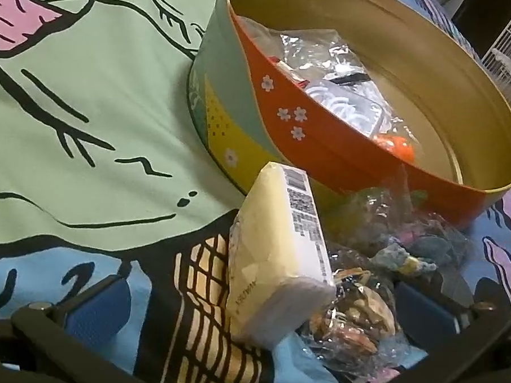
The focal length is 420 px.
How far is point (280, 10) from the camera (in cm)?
36.7
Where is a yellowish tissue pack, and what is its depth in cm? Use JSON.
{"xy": [279, 268], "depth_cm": 15.7}
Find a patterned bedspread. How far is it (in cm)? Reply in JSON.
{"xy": [12, 152], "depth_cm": 19.6}
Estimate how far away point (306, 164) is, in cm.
22.3
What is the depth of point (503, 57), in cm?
176.8
